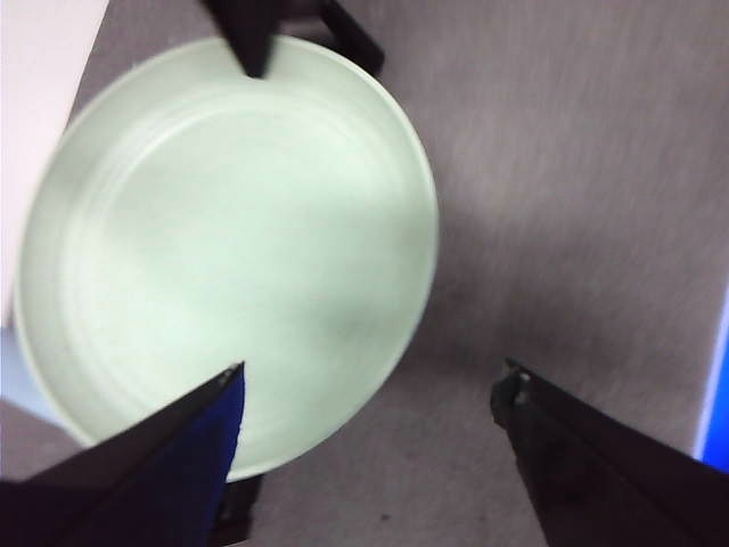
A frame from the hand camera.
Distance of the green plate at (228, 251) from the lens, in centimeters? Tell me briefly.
The camera sees the green plate at (228, 251) at a depth of 25.8 centimeters.
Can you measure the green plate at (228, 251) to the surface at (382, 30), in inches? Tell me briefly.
The Euclidean distance from the green plate at (228, 251) to the surface at (382, 30) measures 9.8 inches.
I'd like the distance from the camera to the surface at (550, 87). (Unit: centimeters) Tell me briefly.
Seen from the camera, the surface at (550, 87) lies at a depth of 32.5 centimeters.
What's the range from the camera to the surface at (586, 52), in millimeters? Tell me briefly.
The z-distance from the camera to the surface at (586, 52) is 318 millimeters.
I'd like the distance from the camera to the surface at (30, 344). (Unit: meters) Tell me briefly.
The camera sees the surface at (30, 344) at a depth of 0.239 meters.
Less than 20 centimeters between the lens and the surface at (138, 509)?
Yes.
